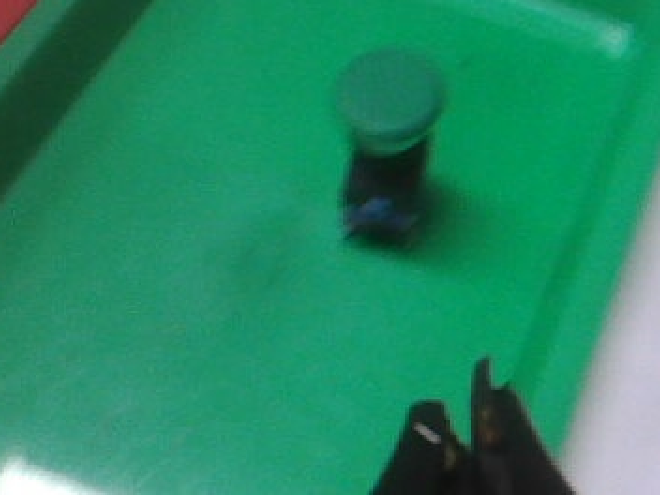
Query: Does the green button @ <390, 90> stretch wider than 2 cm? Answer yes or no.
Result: Yes.
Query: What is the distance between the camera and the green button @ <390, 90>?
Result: The camera is 311 mm from the green button @ <390, 90>.
